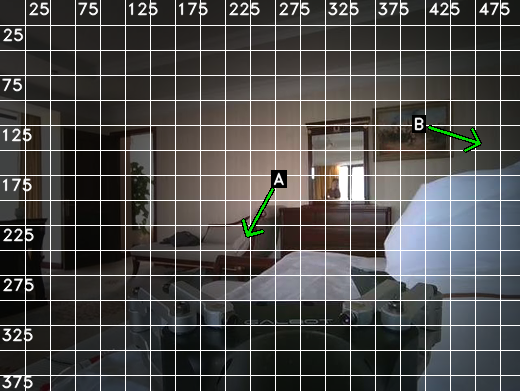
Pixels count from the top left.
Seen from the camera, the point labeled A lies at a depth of 3.45 m.
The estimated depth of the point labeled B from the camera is 3.19 m.
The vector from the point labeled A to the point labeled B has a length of 2.54 m.
